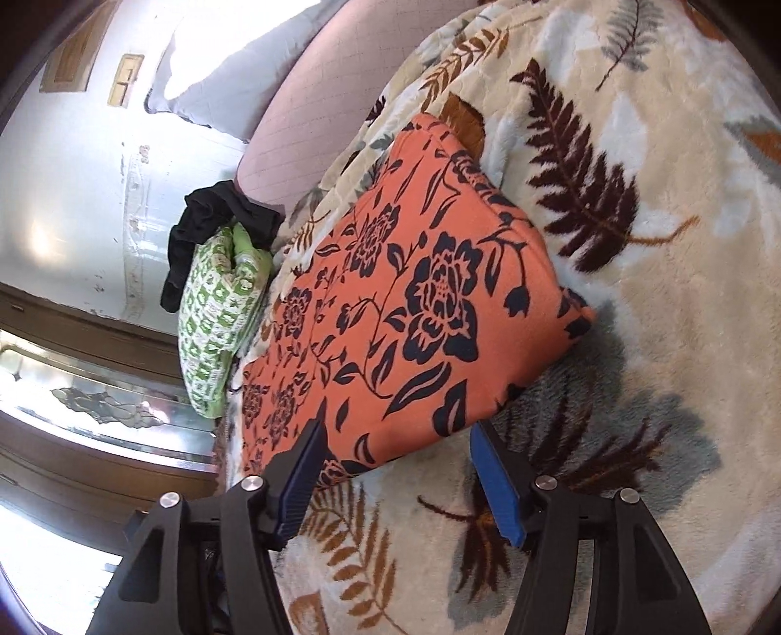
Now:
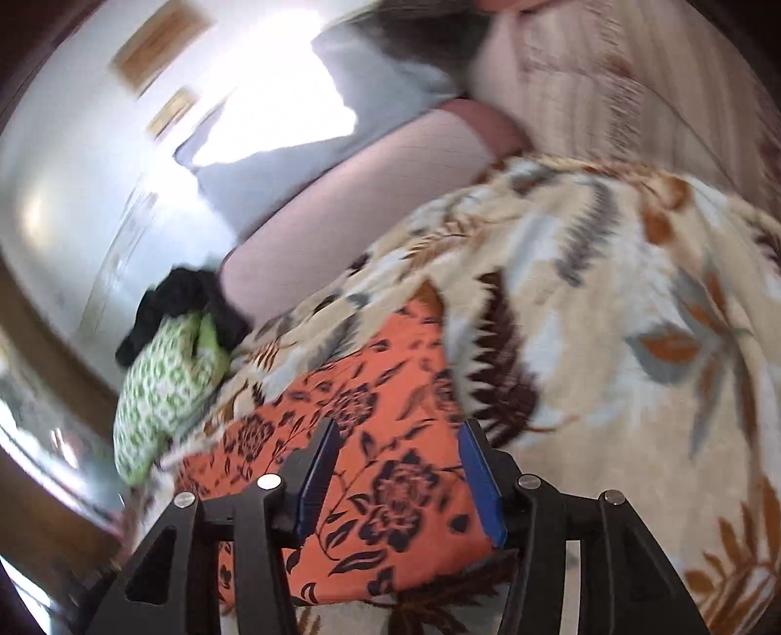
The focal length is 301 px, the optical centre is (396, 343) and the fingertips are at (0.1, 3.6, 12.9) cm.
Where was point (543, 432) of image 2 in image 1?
[652, 243]
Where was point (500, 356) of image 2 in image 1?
[567, 153]
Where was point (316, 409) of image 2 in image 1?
[345, 254]
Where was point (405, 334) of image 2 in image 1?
[420, 142]
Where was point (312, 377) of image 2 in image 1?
[337, 226]
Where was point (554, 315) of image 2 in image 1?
[622, 98]
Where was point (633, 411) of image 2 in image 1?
[764, 222]
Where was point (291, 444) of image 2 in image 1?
[329, 297]
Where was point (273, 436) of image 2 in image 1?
[312, 300]
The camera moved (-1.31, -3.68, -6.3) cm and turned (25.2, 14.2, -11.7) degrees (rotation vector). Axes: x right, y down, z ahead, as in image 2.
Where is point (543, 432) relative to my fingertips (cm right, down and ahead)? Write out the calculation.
Same point in image 1: (652, 243)
Lens distortion: too large to triangulate
Depth by eye ≈ 18.3 cm
Right of the camera ≈ 10.1 cm
Down from the camera ≈ 6.1 cm
From the fingertips = (right, down, depth) - fingertips = (10.1, 6.1, 18.3) - (0.1, 3.6, 12.9) = (10.0, 2.5, 5.4) cm
Between the fingers? no
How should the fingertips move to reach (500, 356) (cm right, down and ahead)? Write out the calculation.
Same point in image 1: (567, 153)
Lens distortion: too large to triangulate
Depth by eye ≈ 25.1 cm
Right of the camera ≈ 9.1 cm
Down from the camera ≈ 1.2 cm
From the fingertips = (right, down, depth) - fingertips = (9.1, 1.2, 25.1) - (0.1, 3.6, 12.9) = (9.0, -2.4, 12.2) cm
Between the fingers? no
